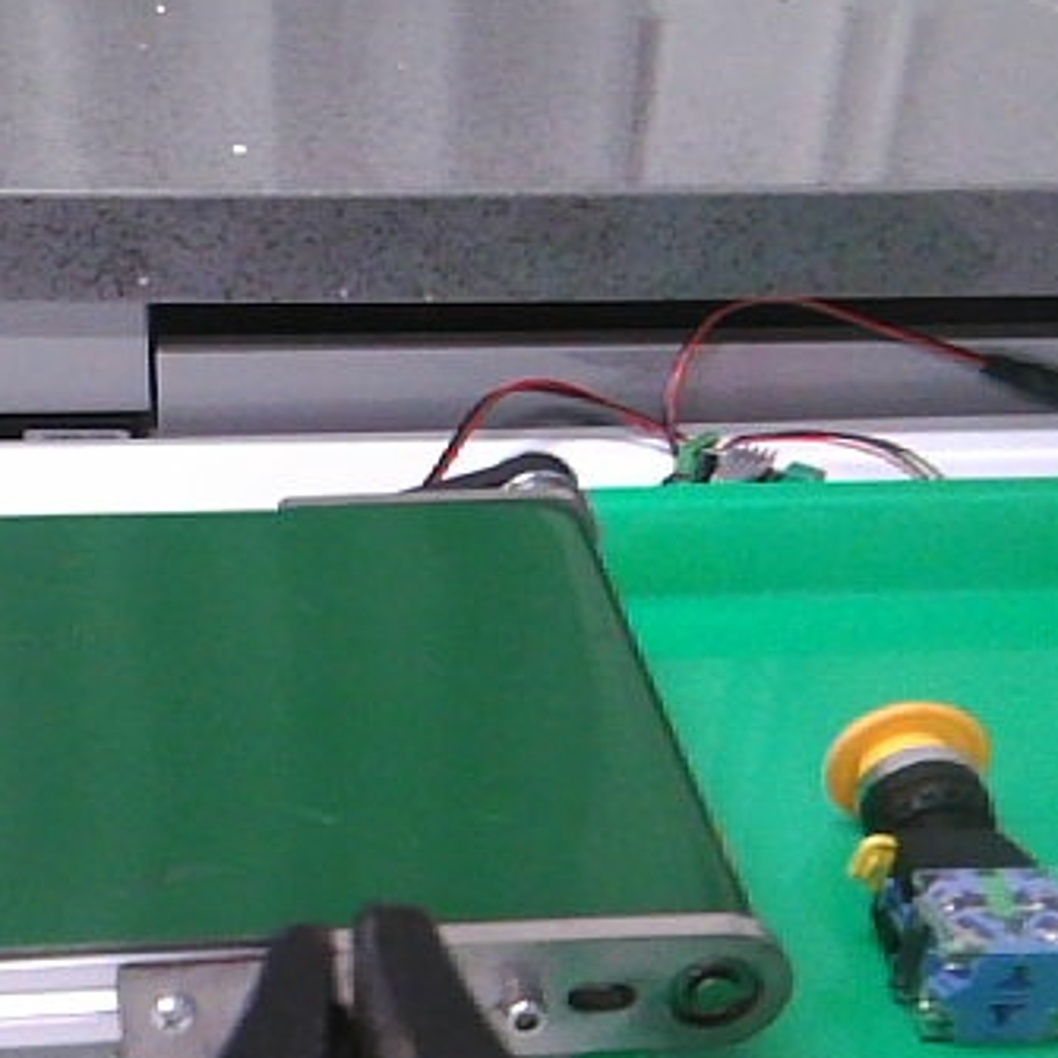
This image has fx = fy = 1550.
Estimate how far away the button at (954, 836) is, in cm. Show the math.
Real span: about 8.5 cm
Edges: (910, 703), (1024, 1044)
Span in the image = sqrt((1024 - 910)^2 + (1044 - 703)^2) = 360 px
Depth = focal length * real span / span in the image = 1550 * 8.5 / 360 = 36.6 cm
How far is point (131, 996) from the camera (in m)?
0.262
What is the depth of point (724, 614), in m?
0.471
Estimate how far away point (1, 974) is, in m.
0.260
